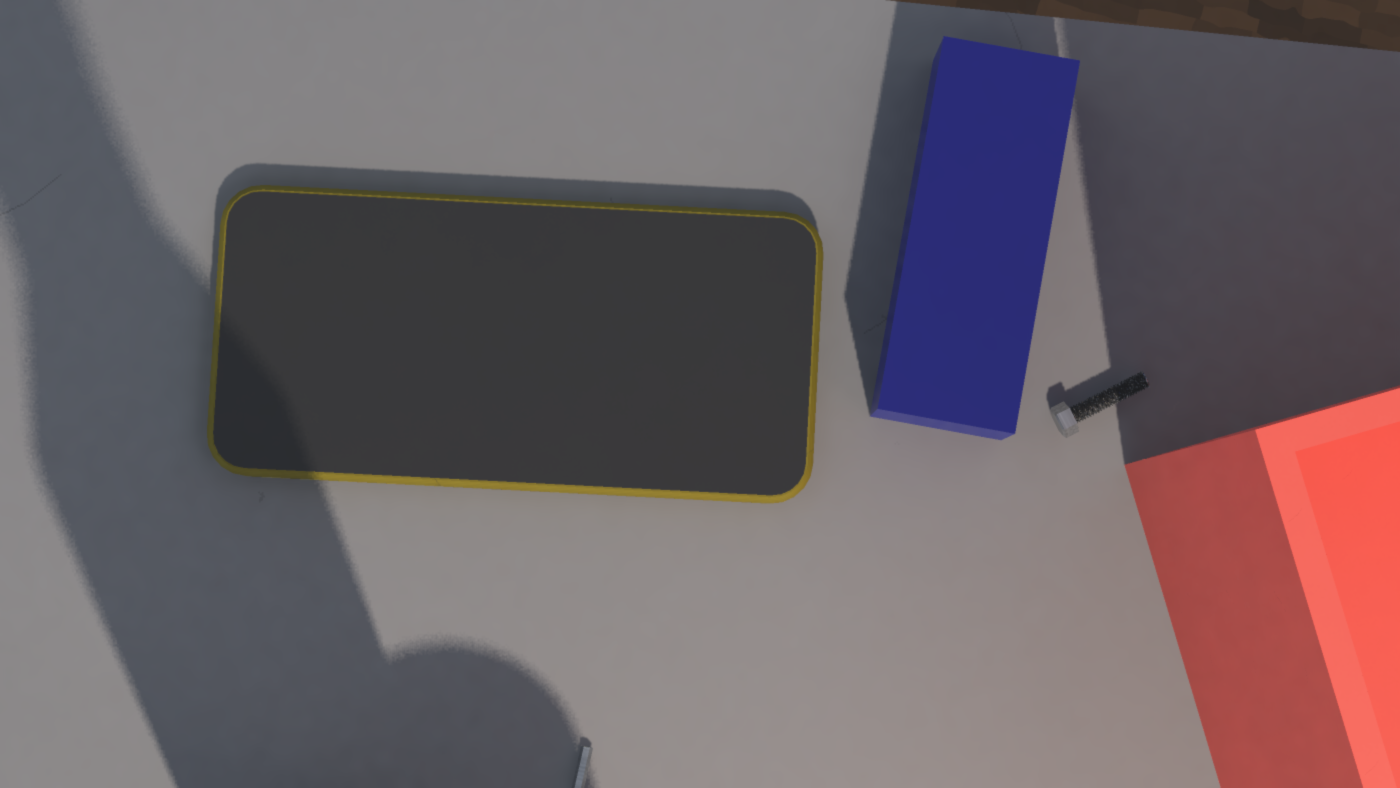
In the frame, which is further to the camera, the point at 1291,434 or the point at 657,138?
the point at 657,138

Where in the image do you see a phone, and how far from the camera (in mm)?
(515, 344), 709 mm

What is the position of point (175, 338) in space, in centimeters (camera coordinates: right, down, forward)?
(-14.1, -1.5, 71.8)

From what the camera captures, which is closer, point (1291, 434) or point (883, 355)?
point (1291, 434)

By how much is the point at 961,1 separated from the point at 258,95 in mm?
953

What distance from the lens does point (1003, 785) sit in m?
0.709

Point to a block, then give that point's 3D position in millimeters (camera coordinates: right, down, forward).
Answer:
(975, 239), at (71, -40, 687)

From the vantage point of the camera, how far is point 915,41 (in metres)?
0.723

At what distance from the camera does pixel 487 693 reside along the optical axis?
711 millimetres

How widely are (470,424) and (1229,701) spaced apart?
0.209 meters

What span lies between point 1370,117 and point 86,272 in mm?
349

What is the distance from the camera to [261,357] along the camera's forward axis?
2.326 feet

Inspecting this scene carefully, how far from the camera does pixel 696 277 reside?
71.0 cm

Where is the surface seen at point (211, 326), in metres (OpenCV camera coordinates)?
(-0.131, -0.018, 0.718)

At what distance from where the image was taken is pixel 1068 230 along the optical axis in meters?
0.719

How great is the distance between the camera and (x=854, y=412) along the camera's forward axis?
716 millimetres

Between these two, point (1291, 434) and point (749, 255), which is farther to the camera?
point (749, 255)

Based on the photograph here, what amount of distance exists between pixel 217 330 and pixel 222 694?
0.318 feet

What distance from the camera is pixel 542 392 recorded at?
0.708 metres
